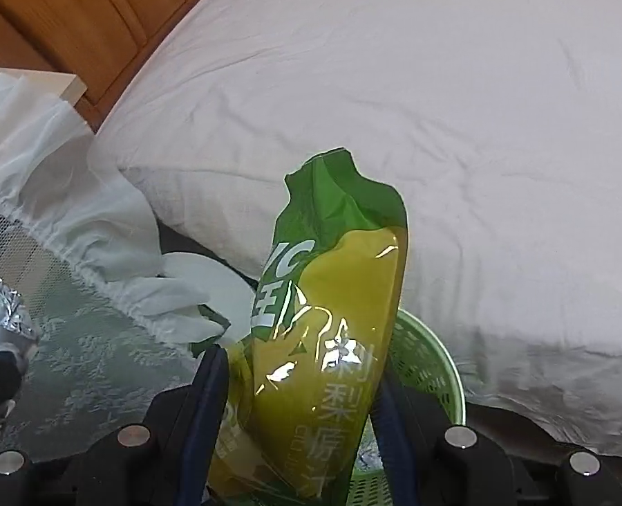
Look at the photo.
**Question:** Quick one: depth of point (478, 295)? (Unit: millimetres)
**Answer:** 464 mm

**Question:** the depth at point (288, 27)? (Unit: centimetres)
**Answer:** 70.3 cm

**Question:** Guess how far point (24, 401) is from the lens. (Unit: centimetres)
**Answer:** 31.1 cm

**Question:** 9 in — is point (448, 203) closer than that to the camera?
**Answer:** no

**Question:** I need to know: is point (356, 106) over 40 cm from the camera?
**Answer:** yes

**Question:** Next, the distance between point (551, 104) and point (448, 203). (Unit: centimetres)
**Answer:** 25.2 cm

